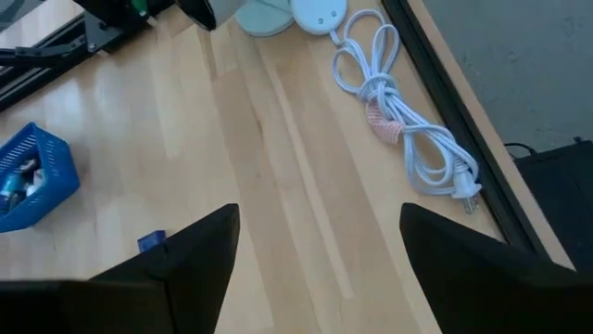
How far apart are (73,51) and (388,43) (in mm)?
512

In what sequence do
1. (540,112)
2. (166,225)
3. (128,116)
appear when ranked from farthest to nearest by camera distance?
1. (540,112)
2. (128,116)
3. (166,225)

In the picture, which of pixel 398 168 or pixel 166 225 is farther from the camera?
pixel 166 225

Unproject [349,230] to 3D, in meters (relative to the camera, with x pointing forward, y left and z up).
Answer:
(0.319, -0.058, -0.069)

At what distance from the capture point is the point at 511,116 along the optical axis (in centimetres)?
105.6

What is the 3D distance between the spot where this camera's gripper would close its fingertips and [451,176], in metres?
0.203

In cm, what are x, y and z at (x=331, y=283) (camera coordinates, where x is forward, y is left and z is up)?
(31.4, -3.8, -12.3)

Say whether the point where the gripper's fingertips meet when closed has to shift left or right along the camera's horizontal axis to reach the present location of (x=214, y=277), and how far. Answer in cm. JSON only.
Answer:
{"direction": "left", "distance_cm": 3.3}

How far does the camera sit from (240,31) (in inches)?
16.64

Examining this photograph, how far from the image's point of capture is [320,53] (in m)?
0.374

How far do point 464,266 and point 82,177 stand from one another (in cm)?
54.4

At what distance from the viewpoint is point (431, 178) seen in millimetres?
303

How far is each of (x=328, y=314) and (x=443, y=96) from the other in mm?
251

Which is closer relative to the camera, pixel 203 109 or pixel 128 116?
pixel 203 109

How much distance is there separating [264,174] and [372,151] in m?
0.130

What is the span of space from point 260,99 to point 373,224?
0.678 feet

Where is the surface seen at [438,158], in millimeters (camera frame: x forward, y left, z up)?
(300, -144, 7)

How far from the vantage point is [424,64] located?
12.43 inches

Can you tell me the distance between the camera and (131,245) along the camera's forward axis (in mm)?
410

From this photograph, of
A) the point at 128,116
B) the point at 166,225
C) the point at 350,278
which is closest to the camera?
the point at 350,278

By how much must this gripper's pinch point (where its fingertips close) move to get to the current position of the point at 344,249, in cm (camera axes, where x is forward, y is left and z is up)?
(20.8, -4.1, -7.0)

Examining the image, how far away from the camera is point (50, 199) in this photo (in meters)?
0.451

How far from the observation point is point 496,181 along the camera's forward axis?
0.268 meters

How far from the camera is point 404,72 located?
0.331 meters

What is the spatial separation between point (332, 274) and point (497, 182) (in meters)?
0.180

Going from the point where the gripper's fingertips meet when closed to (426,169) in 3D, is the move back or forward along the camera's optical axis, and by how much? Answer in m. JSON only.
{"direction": "forward", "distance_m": 0.170}
